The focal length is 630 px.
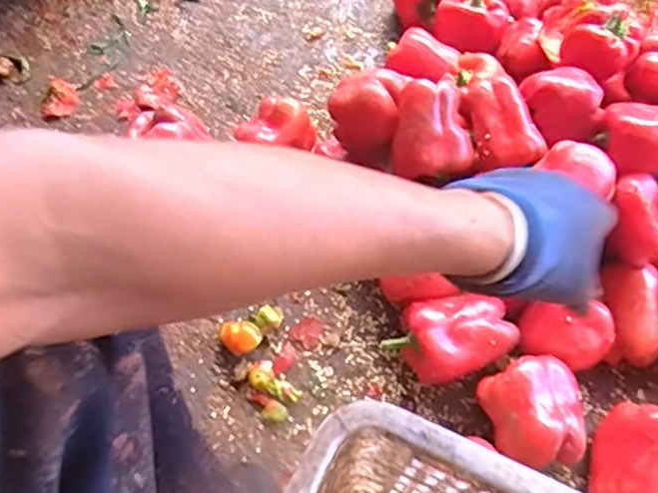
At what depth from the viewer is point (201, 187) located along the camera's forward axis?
0.221 m

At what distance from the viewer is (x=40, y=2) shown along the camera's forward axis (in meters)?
1.053

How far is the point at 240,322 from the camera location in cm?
69.9

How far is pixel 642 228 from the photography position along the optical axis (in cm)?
61.4

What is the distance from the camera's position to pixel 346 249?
270 millimetres

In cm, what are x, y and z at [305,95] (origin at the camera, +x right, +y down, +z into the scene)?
(-3.3, -21.2, 88.7)

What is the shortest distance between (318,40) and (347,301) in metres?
0.425

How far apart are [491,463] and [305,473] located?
110 millimetres

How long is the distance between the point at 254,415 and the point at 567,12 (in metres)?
0.640

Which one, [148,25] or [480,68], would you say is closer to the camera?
[480,68]

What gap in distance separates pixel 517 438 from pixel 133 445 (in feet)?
1.129

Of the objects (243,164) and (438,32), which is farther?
(438,32)

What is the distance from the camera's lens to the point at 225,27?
37.74 inches

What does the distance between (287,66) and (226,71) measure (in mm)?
88

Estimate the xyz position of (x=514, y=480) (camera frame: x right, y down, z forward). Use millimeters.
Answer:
(109, 138, 366)

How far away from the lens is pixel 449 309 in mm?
643

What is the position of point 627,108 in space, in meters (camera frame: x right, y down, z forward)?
(0.320, -0.148, 0.658)

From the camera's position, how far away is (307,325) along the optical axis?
716mm

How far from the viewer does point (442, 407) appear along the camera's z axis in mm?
672

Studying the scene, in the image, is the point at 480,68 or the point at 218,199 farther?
the point at 480,68

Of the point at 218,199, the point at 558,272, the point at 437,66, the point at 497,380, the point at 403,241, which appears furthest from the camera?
the point at 437,66

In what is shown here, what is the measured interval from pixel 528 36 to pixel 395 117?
0.899 feet

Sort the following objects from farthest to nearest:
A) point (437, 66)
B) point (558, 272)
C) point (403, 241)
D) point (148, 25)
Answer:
1. point (148, 25)
2. point (437, 66)
3. point (558, 272)
4. point (403, 241)
